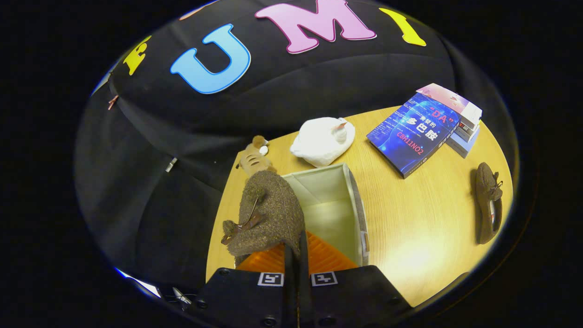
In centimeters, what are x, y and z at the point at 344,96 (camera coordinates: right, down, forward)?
(21.3, -32.5, 54.9)

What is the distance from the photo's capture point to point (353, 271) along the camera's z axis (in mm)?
58

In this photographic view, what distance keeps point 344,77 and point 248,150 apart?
0.538 meters

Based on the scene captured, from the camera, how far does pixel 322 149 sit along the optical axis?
370 millimetres

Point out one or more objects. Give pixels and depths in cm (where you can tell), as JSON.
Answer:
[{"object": "open cream fabric storage box", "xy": [356, 207]}, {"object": "small bow", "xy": [255, 220]}, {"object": "light wooden table", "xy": [414, 230], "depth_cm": 21.1}]

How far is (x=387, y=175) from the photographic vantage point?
13.22 inches

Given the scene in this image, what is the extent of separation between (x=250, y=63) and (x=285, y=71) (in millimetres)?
146

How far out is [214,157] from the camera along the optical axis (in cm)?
89.4

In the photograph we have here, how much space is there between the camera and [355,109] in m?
0.593

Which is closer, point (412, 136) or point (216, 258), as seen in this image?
point (412, 136)

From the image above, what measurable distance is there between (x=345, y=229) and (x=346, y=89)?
1.873 feet

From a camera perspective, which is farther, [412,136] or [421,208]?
[412,136]

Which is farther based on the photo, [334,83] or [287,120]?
[287,120]

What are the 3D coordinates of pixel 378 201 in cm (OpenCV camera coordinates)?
(20.5, 9.8, 30.8)

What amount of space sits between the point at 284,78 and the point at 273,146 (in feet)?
1.152

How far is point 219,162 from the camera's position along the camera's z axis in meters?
0.931

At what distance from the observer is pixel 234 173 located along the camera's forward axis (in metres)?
0.736

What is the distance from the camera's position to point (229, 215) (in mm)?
541
